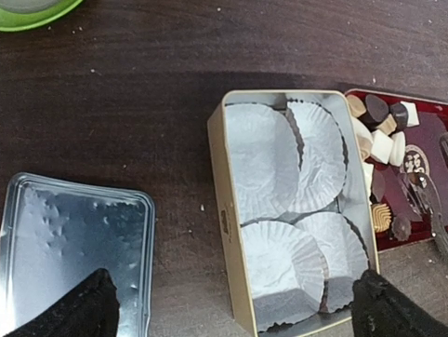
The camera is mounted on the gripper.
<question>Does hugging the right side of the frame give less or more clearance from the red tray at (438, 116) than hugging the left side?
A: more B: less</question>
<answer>B: less</answer>
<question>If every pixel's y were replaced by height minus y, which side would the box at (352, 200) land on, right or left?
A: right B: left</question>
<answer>A: right</answer>
